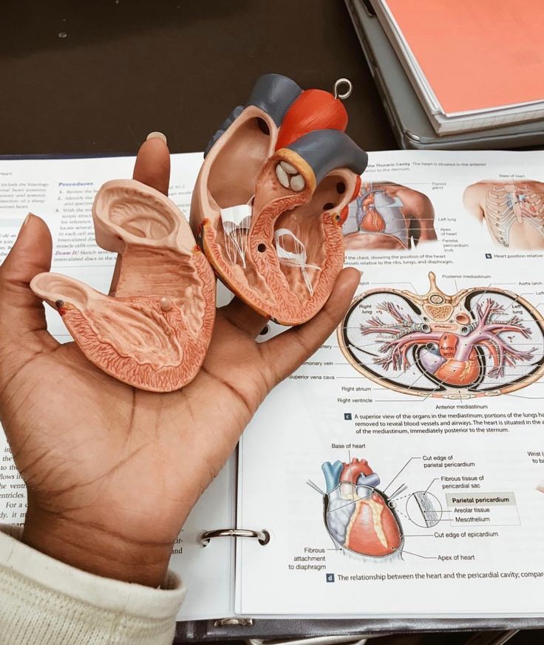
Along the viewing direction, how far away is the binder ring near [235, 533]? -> 39.7 cm
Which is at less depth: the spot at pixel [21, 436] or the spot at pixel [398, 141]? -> the spot at pixel [21, 436]
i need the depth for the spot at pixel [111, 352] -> 37.5 cm
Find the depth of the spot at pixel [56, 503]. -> 35.3 cm
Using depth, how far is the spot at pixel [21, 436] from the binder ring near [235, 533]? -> 12.6 cm
